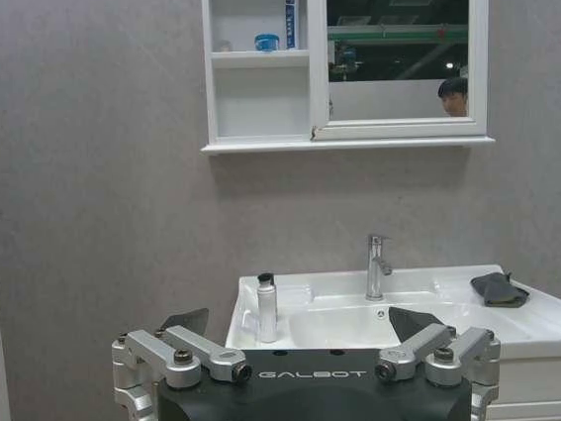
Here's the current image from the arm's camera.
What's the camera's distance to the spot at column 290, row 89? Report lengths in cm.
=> Around 101 centimetres.
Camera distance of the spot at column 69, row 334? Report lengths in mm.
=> Roughly 996 millimetres.
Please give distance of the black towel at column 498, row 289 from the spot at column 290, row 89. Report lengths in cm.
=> 71 centimetres
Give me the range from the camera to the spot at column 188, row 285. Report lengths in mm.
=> Depth: 1034 millimetres.
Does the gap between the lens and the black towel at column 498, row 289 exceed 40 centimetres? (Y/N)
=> Y
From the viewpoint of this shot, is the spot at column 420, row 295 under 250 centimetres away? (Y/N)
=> Y
